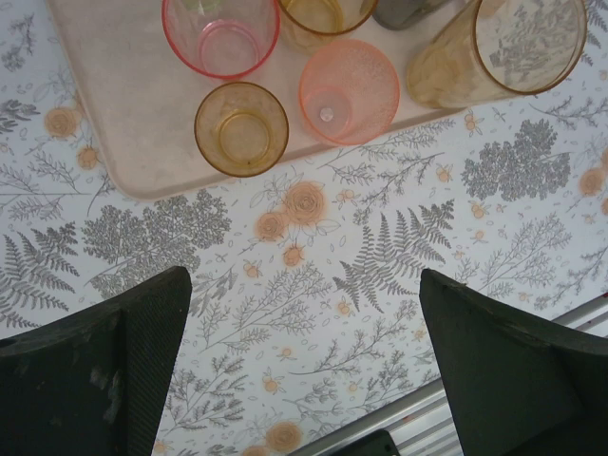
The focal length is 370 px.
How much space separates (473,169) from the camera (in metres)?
0.404

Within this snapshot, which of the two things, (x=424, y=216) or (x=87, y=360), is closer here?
(x=87, y=360)

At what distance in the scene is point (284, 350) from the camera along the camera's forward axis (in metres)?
0.406

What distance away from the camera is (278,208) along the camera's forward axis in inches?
15.10

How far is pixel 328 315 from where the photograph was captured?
16.03 inches

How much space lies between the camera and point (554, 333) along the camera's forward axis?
0.081 metres

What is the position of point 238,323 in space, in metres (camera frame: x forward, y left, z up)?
(0.396, 0.065, -0.101)

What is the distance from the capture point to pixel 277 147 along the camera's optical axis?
30.7 centimetres

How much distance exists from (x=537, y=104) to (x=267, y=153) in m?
0.300

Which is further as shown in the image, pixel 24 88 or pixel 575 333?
pixel 24 88

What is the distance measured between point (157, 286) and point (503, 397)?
0.101 m

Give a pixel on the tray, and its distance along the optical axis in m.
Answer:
(114,104), 0.348 m

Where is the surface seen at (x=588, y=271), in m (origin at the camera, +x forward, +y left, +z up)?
(0.440, -0.344, -0.051)

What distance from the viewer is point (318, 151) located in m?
0.377

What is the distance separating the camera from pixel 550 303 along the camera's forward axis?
1.443ft

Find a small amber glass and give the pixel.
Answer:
(241, 128)

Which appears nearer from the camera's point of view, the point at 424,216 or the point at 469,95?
the point at 469,95

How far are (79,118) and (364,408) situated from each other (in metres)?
0.429

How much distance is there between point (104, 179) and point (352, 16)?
0.277 meters
